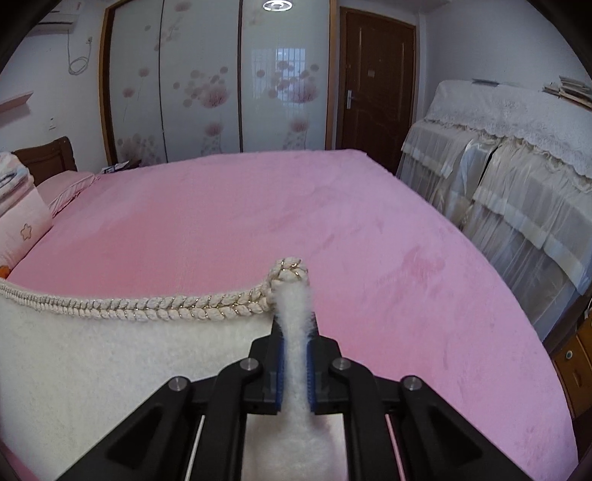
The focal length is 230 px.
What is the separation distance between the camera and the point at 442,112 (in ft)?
3.76

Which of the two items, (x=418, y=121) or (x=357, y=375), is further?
(x=418, y=121)

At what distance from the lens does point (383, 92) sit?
2.03m

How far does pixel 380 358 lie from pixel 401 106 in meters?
2.73

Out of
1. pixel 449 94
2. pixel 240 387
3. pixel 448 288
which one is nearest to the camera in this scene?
pixel 240 387

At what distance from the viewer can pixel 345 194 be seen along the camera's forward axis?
0.67 meters

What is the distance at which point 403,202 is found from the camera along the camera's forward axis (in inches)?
24.33

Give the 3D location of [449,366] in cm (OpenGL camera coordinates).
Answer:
(19.3, -15.2, -21.1)

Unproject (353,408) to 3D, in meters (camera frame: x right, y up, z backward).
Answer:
(0.017, -0.048, -0.053)

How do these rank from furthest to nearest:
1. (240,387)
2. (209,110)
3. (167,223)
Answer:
1. (209,110)
2. (167,223)
3. (240,387)

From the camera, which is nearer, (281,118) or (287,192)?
(287,192)

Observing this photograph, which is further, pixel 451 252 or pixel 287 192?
pixel 287 192

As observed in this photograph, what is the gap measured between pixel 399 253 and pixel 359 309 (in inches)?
6.66

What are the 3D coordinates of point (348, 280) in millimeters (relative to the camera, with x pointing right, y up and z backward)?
(82, -62, -356)

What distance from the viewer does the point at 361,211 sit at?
0.56m

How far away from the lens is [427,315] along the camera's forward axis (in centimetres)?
28.5

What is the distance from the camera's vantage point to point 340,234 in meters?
0.47

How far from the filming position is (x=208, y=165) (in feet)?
3.28

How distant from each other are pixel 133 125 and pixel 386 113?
2.55 meters

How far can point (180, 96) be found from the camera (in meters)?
1.47

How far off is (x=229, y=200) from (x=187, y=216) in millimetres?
130

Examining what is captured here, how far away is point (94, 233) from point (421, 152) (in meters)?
1.75

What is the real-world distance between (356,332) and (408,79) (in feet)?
9.18
